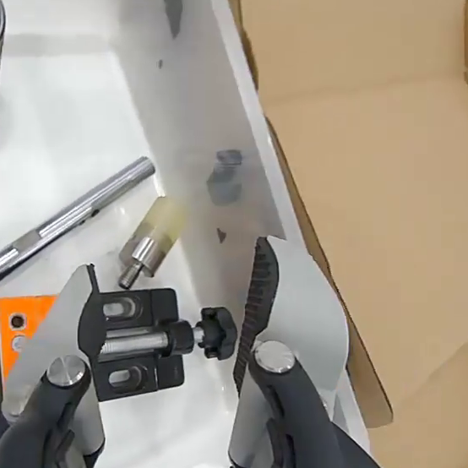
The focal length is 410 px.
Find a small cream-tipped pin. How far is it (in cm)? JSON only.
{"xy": [150, 237], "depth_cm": 24.4}
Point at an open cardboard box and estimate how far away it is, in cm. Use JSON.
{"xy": [413, 166], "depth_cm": 31.3}
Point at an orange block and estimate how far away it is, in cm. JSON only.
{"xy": [16, 323], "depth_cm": 19.6}
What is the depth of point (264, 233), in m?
0.20
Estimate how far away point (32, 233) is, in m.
0.23
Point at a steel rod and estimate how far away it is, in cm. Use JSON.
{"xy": [40, 241], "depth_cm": 22.9}
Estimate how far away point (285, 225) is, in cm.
19.4
